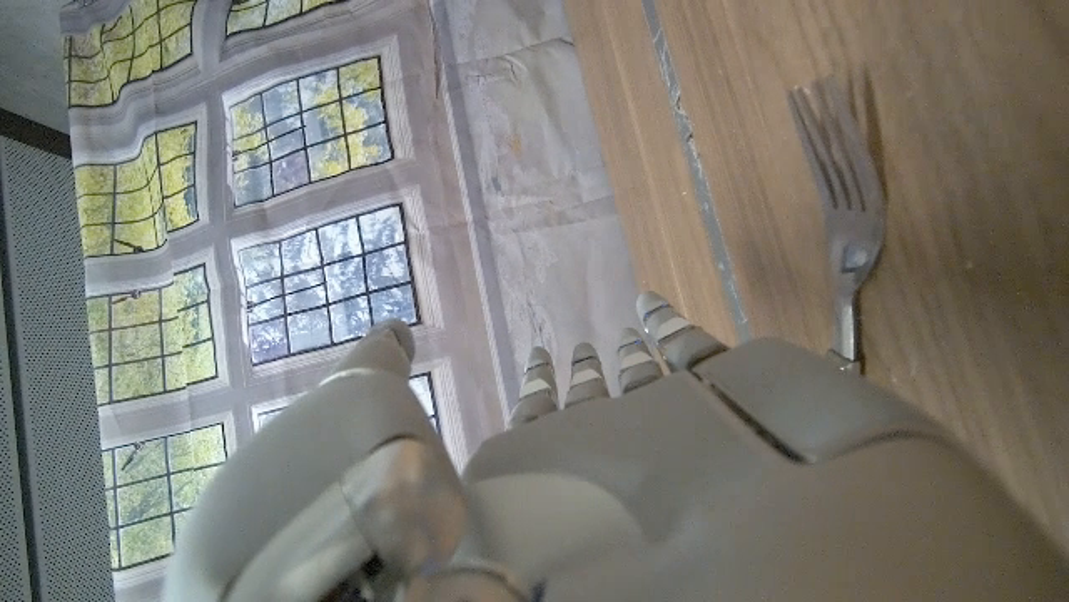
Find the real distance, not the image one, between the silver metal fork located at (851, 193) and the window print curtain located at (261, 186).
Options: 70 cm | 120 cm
70 cm

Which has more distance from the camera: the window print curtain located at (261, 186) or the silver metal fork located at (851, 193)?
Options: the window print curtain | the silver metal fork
the window print curtain

